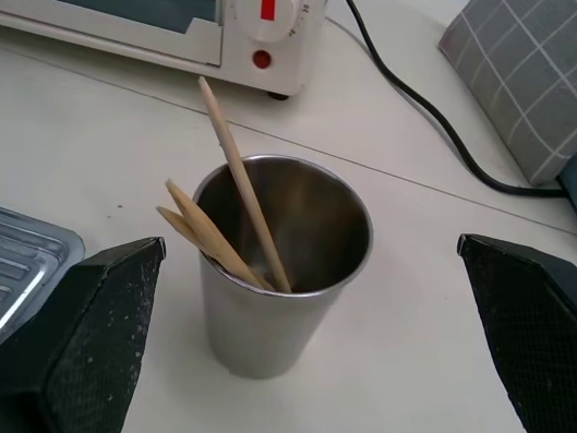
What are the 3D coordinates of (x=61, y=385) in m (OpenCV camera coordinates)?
(-0.031, 0.023, 0.058)

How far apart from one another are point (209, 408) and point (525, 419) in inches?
5.55

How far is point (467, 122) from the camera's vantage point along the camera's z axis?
0.37 m

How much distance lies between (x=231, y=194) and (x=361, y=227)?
51 mm

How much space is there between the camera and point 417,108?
37.3 centimetres

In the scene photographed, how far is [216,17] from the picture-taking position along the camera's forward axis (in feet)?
0.92

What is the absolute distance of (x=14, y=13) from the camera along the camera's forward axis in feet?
0.98

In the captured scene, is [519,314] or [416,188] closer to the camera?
[519,314]

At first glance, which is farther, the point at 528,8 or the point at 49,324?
the point at 528,8

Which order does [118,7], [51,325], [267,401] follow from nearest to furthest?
[51,325], [267,401], [118,7]

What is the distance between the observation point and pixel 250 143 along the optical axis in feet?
1.02

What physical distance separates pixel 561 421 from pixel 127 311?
7.6 cm

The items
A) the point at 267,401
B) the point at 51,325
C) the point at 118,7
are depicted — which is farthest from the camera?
the point at 118,7

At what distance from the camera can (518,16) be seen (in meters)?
0.36

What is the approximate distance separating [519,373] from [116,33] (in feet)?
1.03

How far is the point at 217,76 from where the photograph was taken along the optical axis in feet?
1.01

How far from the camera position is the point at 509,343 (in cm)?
8.1

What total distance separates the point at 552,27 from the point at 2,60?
1.357 feet

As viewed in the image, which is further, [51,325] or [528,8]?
[528,8]

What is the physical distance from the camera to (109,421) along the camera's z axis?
0.236ft

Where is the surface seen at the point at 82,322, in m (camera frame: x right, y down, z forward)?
(-0.031, 0.016, 0.064)

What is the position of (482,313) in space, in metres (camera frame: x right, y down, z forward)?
(0.042, 0.021, 0.093)

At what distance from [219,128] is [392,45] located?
0.34 m
